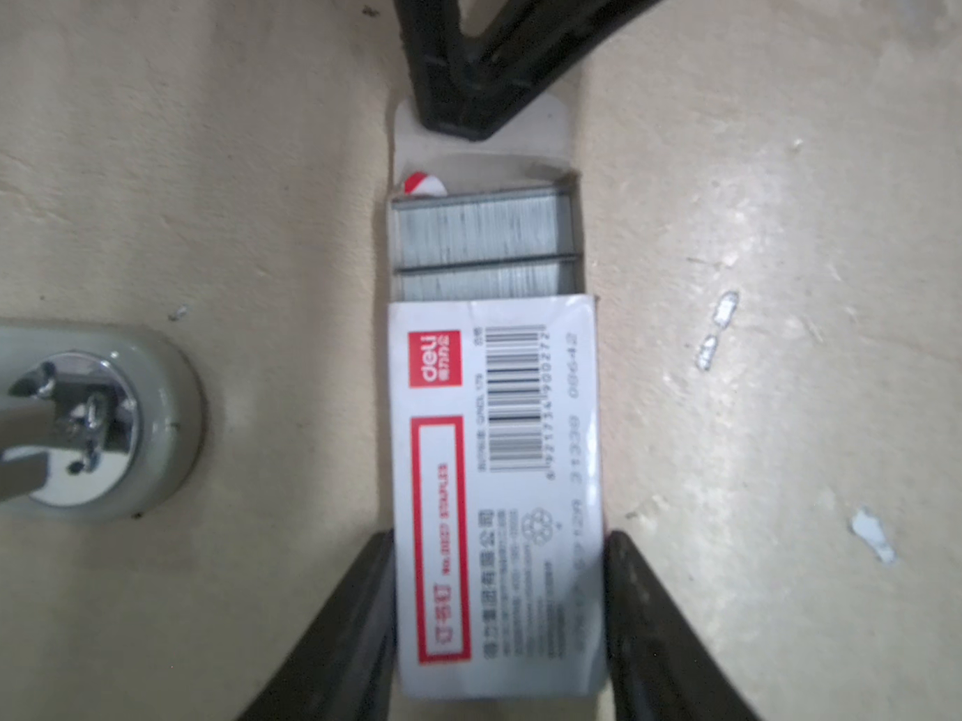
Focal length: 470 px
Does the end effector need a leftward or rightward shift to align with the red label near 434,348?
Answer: left
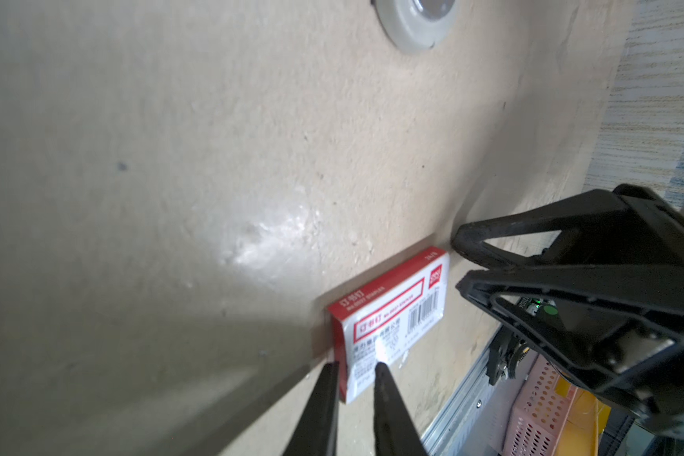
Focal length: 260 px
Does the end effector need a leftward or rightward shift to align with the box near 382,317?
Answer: right
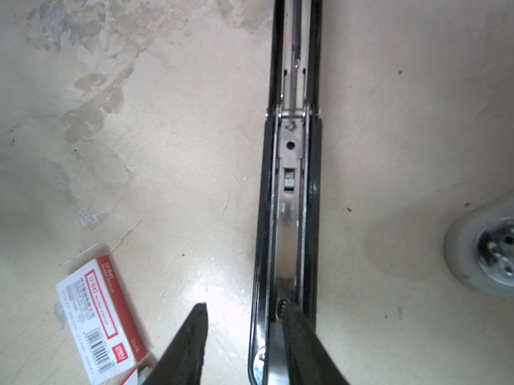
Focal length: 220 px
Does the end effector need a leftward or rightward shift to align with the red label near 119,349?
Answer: left
